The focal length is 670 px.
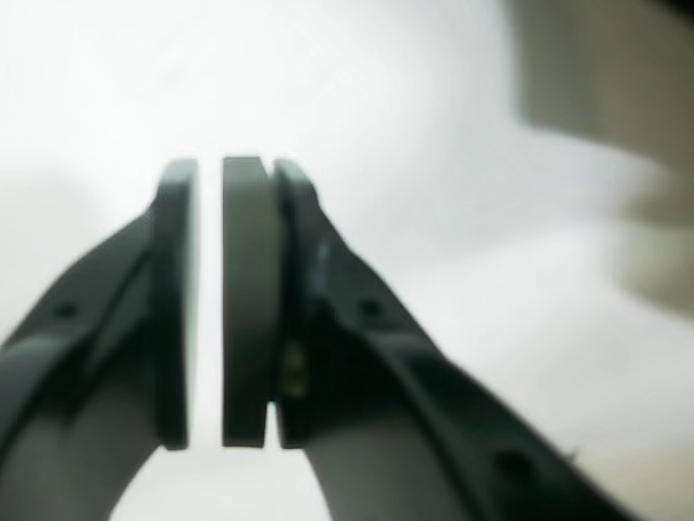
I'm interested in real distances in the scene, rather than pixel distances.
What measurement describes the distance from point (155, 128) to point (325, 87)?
47 mm

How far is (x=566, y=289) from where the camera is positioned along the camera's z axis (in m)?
0.190

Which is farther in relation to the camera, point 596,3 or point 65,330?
point 596,3

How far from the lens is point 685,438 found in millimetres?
191

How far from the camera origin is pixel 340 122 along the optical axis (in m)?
0.180

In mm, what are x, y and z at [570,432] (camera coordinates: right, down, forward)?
(56, 45, 189)

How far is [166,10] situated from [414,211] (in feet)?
0.285

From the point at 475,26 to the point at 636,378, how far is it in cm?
10.0

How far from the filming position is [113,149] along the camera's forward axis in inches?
7.05

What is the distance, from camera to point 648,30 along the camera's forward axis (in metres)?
0.188

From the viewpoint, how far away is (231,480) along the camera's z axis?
0.603 feet

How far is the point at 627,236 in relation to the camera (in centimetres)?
18.9

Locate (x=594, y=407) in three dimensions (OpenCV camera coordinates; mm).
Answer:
(62, 38, 189)

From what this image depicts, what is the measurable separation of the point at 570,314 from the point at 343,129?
77 millimetres

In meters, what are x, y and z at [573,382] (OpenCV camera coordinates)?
(0.057, 0.032, 0.190)

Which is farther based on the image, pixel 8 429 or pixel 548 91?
pixel 548 91

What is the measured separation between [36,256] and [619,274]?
0.517 feet

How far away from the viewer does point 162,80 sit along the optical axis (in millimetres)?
179

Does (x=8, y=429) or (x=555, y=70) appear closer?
(x=8, y=429)

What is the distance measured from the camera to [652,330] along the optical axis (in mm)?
190

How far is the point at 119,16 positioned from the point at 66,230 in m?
0.062
